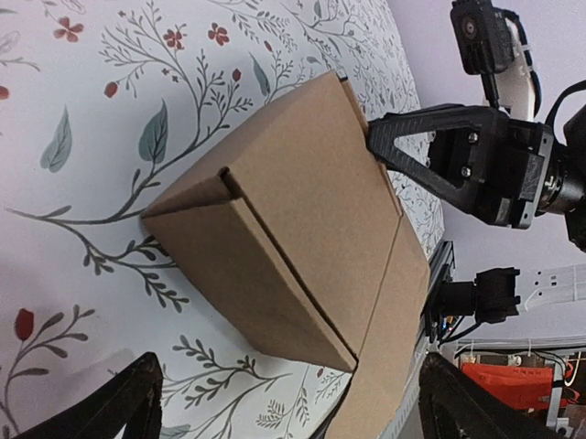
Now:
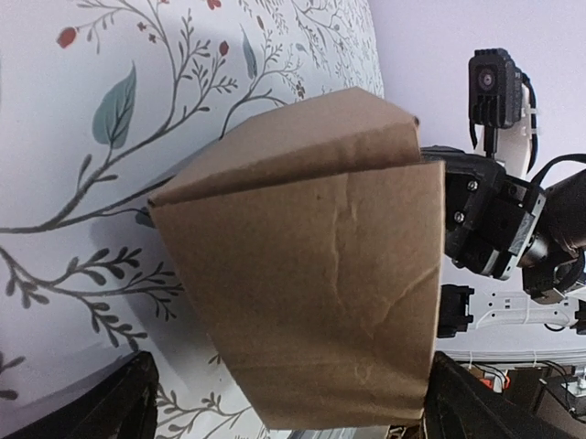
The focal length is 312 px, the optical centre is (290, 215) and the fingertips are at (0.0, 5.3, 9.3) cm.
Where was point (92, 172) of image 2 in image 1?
[142, 181]
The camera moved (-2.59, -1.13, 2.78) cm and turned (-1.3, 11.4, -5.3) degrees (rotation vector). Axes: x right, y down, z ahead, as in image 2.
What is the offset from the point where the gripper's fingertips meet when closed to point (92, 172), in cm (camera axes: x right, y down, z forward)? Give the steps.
In image 1: (142, 181)
Lens distortion: too large to triangulate
Estimated depth ≈ 8.0 cm
Right of the camera ≈ -5.9 cm
Down from the camera ≈ -1.3 cm
Offset = (right, down, depth) − fingertips = (-5.9, -1.3, 8.0) − (0.0, 5.3, 9.3) = (-5.9, -6.6, -1.3) cm
Is that point where the fingertips would close? no
